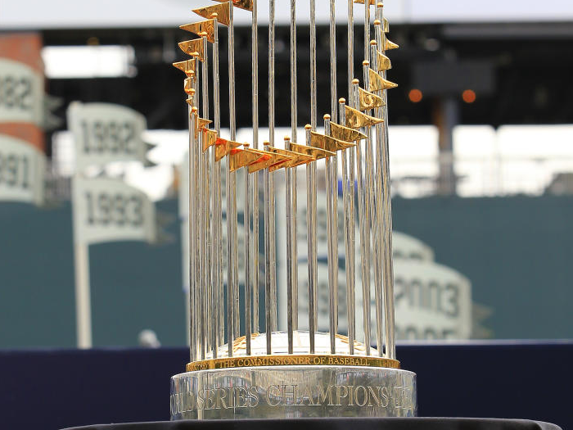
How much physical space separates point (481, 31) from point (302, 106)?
5.42 metres

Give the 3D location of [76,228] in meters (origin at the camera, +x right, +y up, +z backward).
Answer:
(-1.60, -0.10, -9.04)

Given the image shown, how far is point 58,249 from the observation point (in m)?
13.8

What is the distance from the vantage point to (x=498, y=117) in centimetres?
2486

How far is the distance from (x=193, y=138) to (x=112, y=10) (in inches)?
457

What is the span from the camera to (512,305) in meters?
13.9

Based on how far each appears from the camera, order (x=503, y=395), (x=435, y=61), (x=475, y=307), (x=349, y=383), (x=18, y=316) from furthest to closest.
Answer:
(x=435, y=61), (x=18, y=316), (x=475, y=307), (x=503, y=395), (x=349, y=383)

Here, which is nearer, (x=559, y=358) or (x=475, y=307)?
(x=559, y=358)

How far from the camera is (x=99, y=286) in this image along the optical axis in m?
13.7

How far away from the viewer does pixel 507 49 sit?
56.4ft

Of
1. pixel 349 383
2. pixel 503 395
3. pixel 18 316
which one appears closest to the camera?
pixel 349 383

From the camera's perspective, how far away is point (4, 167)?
918cm

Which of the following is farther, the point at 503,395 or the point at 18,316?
the point at 18,316

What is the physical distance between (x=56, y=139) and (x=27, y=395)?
18.7m

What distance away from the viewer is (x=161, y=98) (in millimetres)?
19488

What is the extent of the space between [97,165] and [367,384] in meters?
6.38

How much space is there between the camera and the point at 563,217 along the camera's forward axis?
46.9ft

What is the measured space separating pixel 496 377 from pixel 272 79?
1.52 m

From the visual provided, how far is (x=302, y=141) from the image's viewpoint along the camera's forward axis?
9402 mm

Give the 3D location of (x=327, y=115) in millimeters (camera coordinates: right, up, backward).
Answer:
(100, 247, -2946)

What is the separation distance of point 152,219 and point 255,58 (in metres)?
6.89

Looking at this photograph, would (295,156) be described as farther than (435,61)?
No

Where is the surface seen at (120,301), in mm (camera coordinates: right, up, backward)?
(-1909, -999, -13719)
